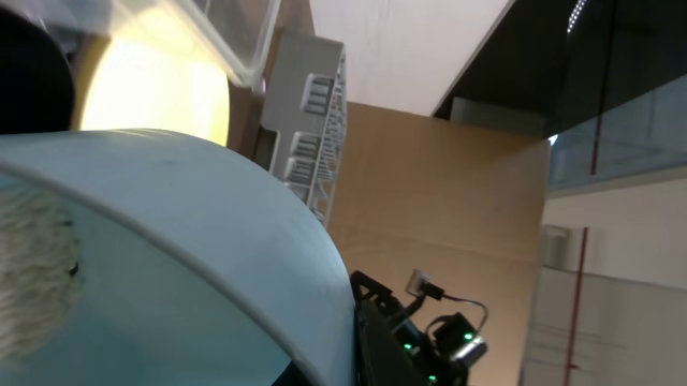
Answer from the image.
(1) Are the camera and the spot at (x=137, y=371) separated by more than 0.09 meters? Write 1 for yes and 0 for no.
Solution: 1
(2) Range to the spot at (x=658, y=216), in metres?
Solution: 1.88 meters.
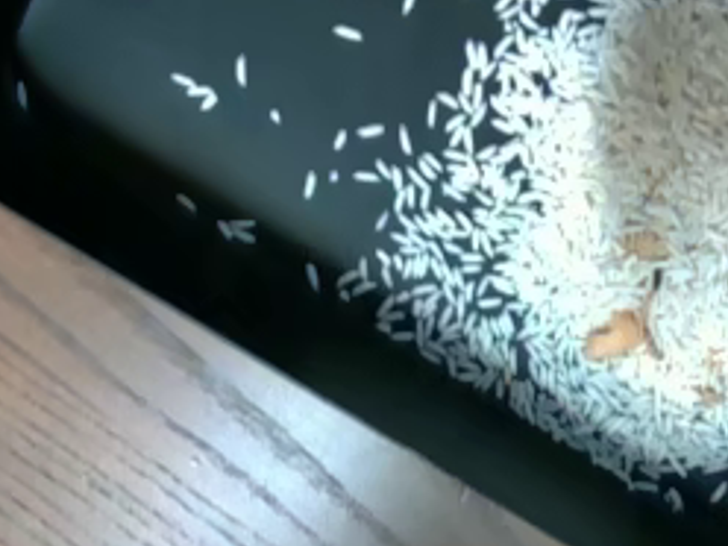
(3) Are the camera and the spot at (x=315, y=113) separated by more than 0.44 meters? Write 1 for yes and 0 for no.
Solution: 0
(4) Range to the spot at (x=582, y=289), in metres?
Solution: 0.23 meters.
